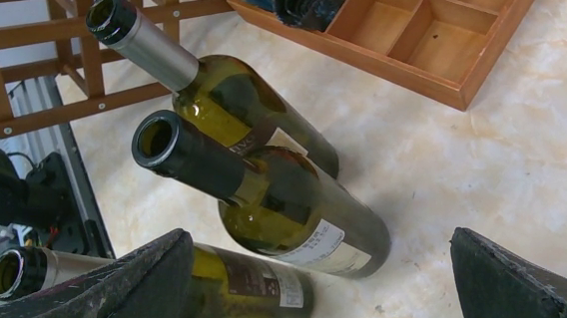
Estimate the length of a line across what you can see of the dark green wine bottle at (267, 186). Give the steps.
Real size ≈ 6.8 cm
Opposite edges: (230, 233), (295, 151)
Size in pixels = √((295 - 230)² + (233 - 151)²) = 105 px
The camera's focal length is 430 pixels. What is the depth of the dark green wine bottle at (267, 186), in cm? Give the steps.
Distance from the camera = focal length · real size / size in pixels = 430 · 6.8 / 105 = 27.8 cm
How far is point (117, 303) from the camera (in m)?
0.10
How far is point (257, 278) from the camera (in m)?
0.35
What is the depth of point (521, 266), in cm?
10.8
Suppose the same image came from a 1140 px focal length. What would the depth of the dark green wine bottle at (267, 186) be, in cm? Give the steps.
Distance from the camera = focal length · real size / size in pixels = 1140 · 6.8 / 105 = 73.8 cm
